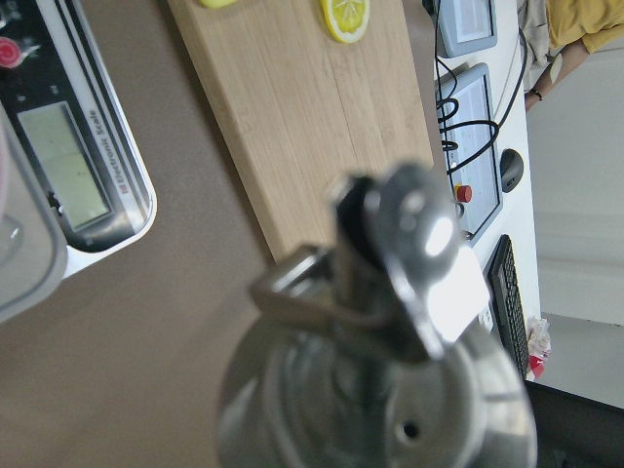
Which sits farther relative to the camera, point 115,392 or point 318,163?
point 318,163

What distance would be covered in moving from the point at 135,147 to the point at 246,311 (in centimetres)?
14.2

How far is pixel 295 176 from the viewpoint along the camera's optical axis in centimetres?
32.2

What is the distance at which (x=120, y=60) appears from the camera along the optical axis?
23.6cm

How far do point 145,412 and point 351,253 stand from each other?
186mm

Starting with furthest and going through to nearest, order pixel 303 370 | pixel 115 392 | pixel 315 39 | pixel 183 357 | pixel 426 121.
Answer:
pixel 426 121
pixel 315 39
pixel 183 357
pixel 115 392
pixel 303 370

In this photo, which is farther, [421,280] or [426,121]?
[426,121]

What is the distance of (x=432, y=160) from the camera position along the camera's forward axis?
48.5 cm

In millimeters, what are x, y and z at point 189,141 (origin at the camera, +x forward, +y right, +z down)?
(272, -75, -55)

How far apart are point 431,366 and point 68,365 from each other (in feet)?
0.589

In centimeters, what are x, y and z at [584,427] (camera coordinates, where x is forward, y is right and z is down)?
(70.4, 42.6, 30.6)

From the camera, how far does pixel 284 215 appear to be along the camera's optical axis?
317 mm

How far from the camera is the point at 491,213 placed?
2.933 feet

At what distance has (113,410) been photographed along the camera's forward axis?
9.77 inches

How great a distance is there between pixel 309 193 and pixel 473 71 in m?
0.577

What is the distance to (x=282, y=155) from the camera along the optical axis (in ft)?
1.018

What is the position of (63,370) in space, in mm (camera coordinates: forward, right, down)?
(226, -126, 69)

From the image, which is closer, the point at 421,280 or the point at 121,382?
the point at 421,280

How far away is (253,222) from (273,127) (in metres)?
0.067

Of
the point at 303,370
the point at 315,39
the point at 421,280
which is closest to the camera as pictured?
the point at 421,280

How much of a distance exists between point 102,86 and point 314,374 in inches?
6.39

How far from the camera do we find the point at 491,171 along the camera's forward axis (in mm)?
878

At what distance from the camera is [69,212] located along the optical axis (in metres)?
0.203
